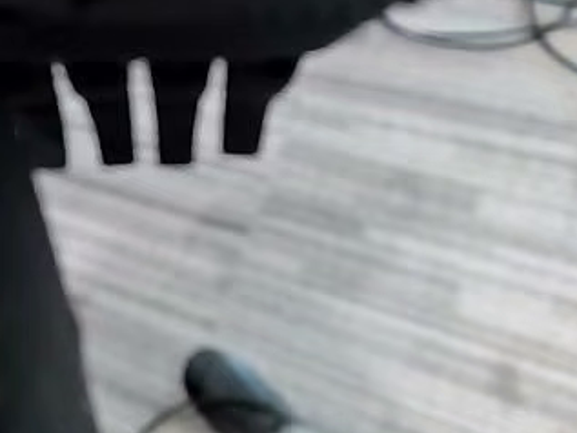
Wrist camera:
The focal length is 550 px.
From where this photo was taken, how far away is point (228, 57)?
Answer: Looks like 7 cm.
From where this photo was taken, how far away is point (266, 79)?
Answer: Looks like 10 cm.
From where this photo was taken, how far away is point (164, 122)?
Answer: Looks like 11 cm.
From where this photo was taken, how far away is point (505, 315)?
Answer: Looks like 60 cm.
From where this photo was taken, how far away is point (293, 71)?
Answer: Looks like 10 cm.
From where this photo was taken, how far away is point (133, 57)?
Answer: Looks like 6 cm.
